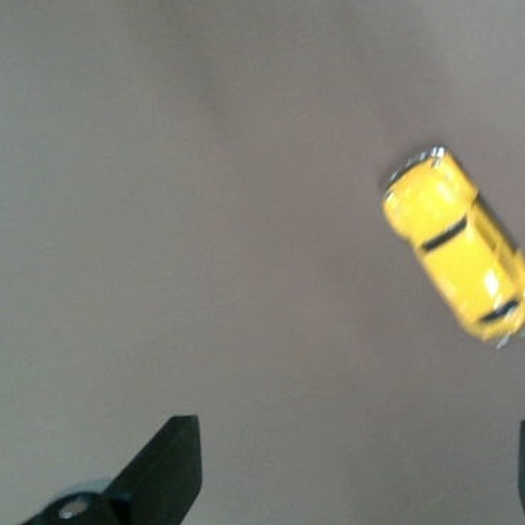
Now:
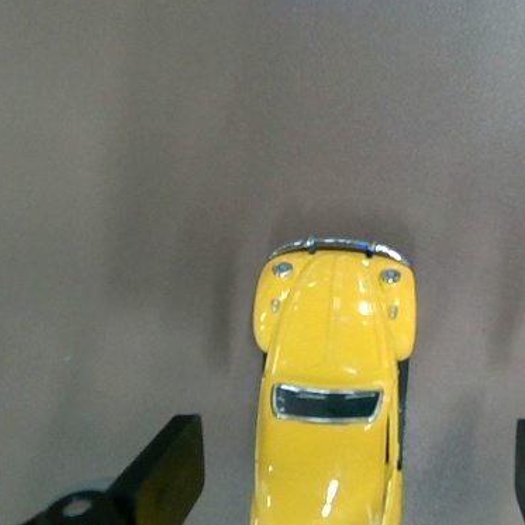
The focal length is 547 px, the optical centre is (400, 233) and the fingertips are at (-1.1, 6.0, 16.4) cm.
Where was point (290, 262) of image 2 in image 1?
[391, 189]
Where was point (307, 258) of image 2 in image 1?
[397, 182]
